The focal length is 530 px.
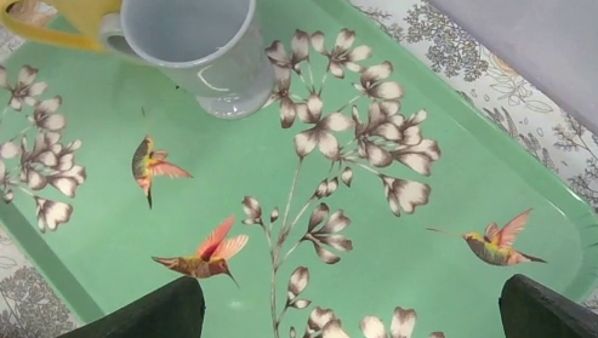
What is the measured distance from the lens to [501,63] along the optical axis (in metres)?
0.406

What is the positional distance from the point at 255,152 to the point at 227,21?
95 millimetres

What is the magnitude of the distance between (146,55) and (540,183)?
0.909 feet

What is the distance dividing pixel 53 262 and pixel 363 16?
305 millimetres

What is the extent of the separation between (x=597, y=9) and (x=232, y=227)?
0.922 feet

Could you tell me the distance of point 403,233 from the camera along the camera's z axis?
1.216ft

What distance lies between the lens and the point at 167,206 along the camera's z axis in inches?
16.14

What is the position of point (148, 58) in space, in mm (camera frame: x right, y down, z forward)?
(-90, -66, 337)

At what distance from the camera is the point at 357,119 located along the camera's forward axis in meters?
0.406

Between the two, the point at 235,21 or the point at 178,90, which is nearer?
the point at 235,21

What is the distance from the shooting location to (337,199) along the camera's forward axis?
38.7 cm

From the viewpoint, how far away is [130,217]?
41.3 centimetres

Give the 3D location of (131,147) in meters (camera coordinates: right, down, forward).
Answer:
(-0.130, -0.016, 0.432)

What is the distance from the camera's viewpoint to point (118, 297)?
0.395m

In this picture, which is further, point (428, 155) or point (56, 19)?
point (56, 19)

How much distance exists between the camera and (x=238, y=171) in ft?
1.340

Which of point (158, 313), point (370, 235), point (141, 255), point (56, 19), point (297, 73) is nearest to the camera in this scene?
point (158, 313)

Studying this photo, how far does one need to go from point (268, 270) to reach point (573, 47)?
0.260 meters

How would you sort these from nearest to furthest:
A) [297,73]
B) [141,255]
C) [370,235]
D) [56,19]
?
[370,235], [141,255], [297,73], [56,19]

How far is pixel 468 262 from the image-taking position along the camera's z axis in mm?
356

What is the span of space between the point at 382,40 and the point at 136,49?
186 mm

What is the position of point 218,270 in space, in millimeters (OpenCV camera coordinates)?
(-58, 75, 386)
